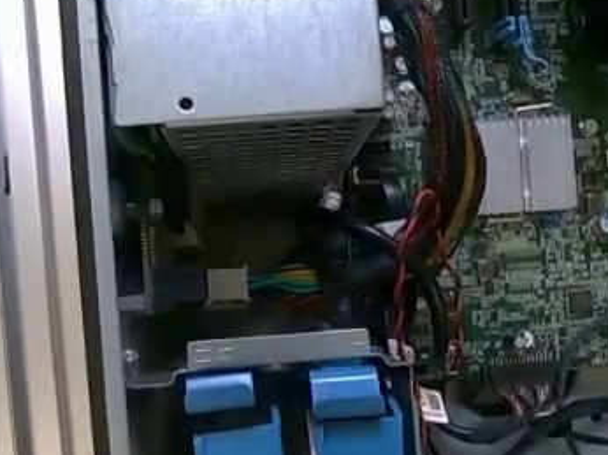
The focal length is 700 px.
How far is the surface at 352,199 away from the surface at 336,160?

7.9 centimeters

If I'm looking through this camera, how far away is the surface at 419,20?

25.1 centimeters

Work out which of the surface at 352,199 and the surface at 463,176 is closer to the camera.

The surface at 463,176

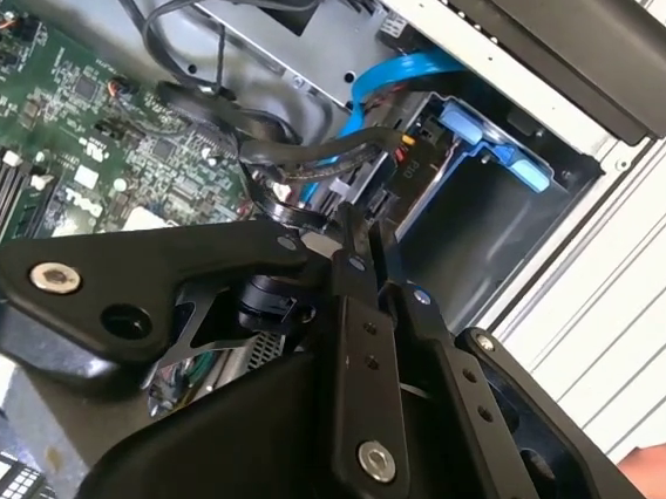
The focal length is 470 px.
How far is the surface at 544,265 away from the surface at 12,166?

32.9 centimeters

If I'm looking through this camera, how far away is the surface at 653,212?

32.5 centimeters

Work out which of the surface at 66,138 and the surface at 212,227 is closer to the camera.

The surface at 212,227

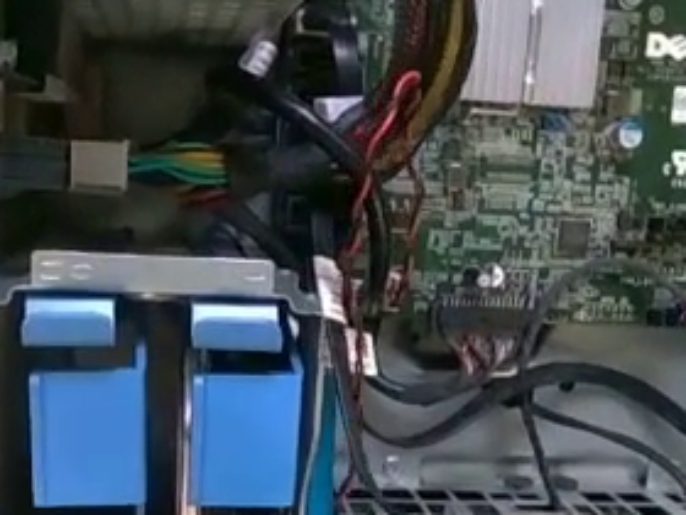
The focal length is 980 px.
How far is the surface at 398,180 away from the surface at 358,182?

6.5 centimeters

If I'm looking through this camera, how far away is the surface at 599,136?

33.8 centimeters

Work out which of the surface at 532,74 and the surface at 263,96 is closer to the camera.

The surface at 263,96

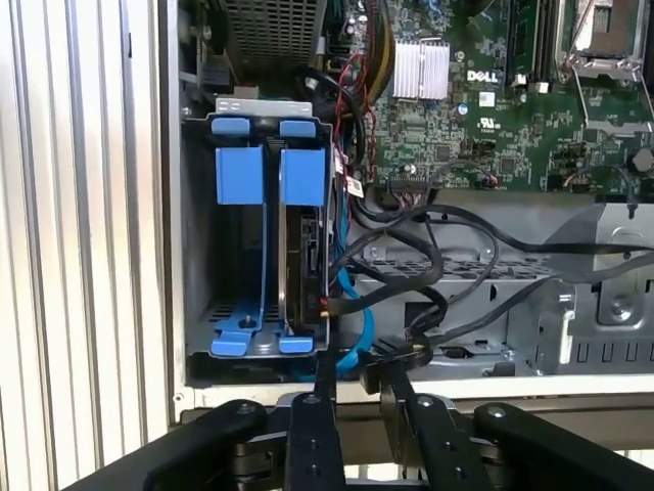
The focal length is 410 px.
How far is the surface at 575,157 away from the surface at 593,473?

33.8 centimeters

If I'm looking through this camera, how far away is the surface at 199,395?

18.5 centimeters

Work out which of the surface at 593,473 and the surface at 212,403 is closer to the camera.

The surface at 593,473

